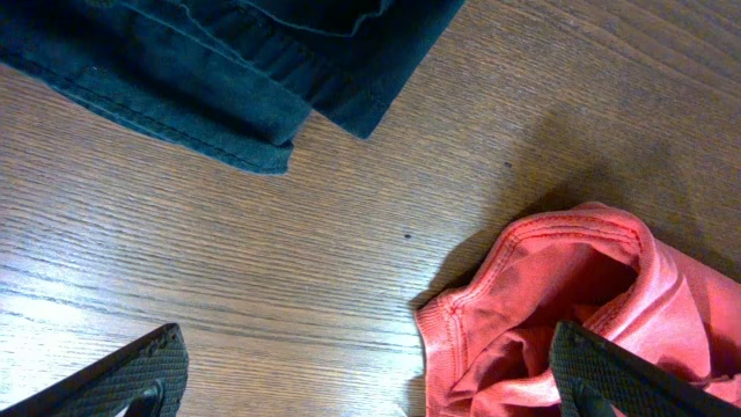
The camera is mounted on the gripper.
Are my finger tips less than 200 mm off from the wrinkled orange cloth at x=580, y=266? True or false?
true
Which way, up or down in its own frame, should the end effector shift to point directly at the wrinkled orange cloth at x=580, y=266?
down
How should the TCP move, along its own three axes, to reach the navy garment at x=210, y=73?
left 43 mm, up 61 mm, forward 35 mm
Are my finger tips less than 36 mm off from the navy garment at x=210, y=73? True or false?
false
